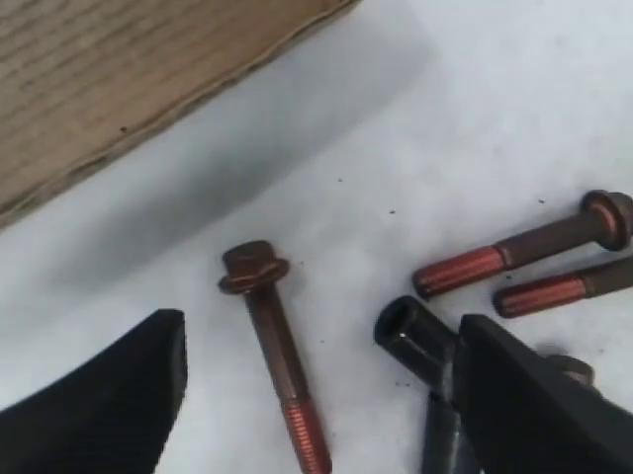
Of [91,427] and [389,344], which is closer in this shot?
[91,427]

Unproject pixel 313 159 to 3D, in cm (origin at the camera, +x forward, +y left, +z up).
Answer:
(15.3, 0.1, 1.8)

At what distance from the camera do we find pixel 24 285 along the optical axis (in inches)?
5.51

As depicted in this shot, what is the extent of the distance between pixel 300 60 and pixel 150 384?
101mm

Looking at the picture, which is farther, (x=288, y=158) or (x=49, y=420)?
(x=288, y=158)

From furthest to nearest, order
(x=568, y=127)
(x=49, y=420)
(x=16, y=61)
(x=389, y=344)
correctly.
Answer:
(x=568, y=127) > (x=389, y=344) > (x=16, y=61) > (x=49, y=420)

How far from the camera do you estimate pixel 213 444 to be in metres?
0.154

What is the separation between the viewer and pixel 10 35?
0.409 feet

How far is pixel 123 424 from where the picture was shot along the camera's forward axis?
0.085 meters

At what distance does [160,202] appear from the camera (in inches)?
5.73

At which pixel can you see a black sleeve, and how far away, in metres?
(410, 337), 0.148 metres

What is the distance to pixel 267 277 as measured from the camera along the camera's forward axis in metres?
0.141

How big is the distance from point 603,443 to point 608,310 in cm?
13.0

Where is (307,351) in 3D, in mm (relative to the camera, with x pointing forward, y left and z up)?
(157, 3, -44)

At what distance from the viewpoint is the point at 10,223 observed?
0.439 feet

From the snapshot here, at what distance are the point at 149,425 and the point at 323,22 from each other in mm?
116

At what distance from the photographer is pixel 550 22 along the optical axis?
0.544 ft

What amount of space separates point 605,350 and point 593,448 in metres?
0.133
